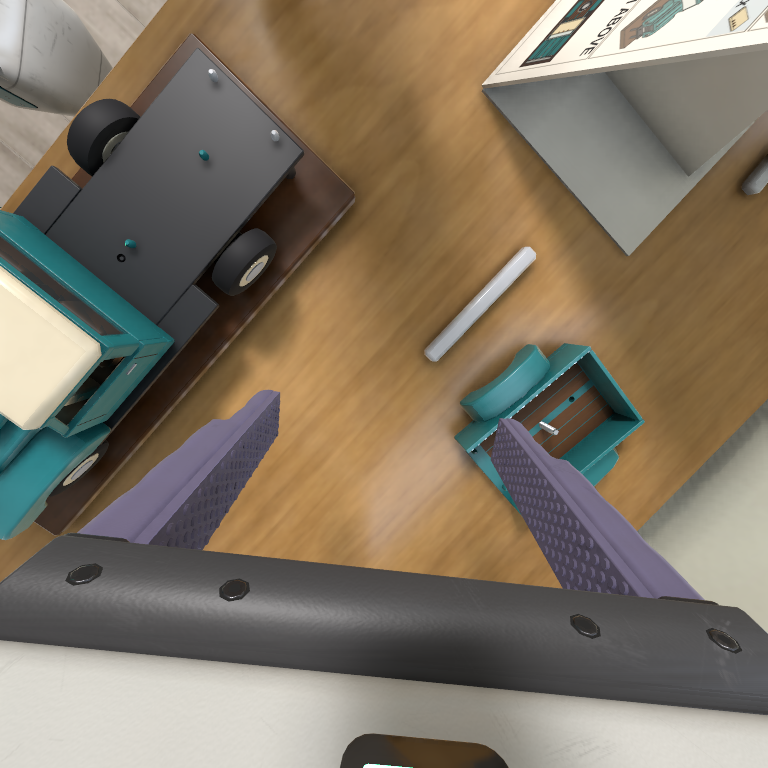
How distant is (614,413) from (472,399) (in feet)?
0.471

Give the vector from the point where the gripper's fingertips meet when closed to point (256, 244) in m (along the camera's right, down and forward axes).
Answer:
(-0.088, -0.116, 0.064)

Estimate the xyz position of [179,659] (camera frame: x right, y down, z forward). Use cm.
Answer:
(-2.7, 3.7, 5.4)

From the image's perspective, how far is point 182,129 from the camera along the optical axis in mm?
262

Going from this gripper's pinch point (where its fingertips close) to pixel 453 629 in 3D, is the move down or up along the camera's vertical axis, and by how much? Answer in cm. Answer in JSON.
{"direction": "down", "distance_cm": 1.7}

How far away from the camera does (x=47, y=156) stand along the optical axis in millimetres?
309

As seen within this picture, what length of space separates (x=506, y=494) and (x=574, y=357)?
0.142m

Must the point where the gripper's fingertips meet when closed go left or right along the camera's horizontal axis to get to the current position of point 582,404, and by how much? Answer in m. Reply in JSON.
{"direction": "right", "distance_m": 0.183}

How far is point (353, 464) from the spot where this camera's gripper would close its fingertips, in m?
0.176

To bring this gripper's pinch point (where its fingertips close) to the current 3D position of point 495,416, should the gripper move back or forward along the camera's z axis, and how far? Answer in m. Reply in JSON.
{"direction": "forward", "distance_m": 0.140}

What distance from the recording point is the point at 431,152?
1.096ft

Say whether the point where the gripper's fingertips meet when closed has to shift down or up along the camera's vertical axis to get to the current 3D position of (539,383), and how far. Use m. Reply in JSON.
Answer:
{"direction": "up", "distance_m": 0.022}

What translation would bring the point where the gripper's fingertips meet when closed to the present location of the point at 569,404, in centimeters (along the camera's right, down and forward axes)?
(17.0, -0.3, 16.7)

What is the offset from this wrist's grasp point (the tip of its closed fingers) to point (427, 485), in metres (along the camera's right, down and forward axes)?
(0.039, 0.075, 0.176)

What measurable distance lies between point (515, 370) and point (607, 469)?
0.129 metres

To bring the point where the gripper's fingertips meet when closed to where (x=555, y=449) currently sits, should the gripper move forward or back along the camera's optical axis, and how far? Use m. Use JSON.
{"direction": "forward", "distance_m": 0.173}

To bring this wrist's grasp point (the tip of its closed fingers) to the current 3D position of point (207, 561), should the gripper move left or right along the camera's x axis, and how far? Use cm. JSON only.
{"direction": "left", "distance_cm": 3.3}

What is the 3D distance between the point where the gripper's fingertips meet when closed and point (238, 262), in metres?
0.154

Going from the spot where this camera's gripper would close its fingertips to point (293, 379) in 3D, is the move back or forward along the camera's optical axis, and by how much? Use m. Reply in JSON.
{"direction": "forward", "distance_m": 0.148}

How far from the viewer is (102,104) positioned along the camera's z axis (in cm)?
24.9
